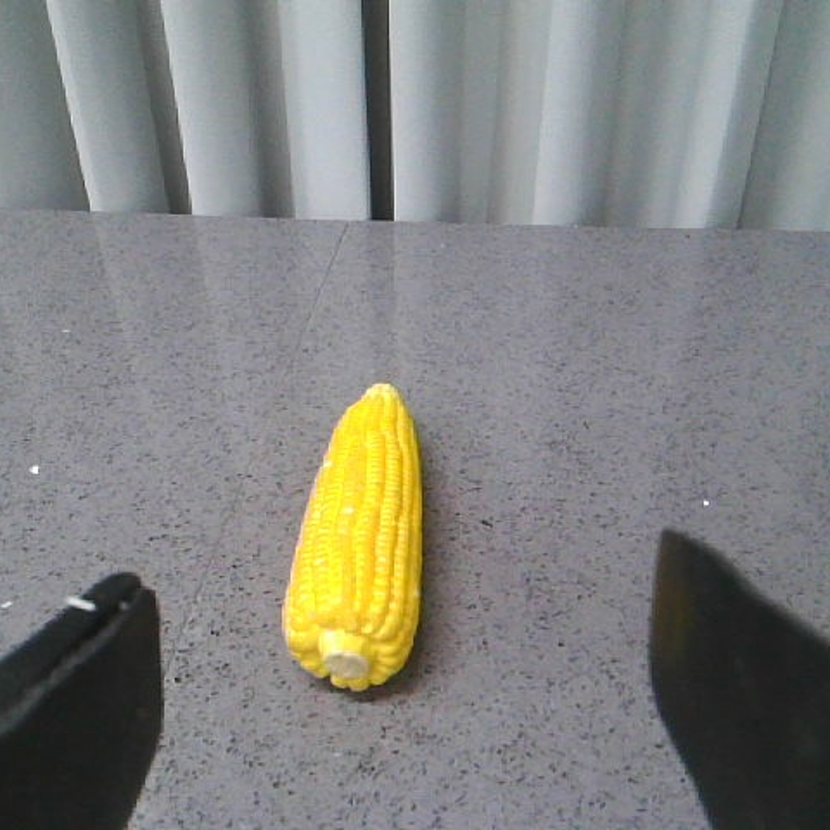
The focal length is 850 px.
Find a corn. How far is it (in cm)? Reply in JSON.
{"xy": [351, 600], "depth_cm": 30.4}
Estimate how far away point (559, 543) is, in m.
0.39
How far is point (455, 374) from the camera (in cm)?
50.7
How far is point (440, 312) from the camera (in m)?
0.57
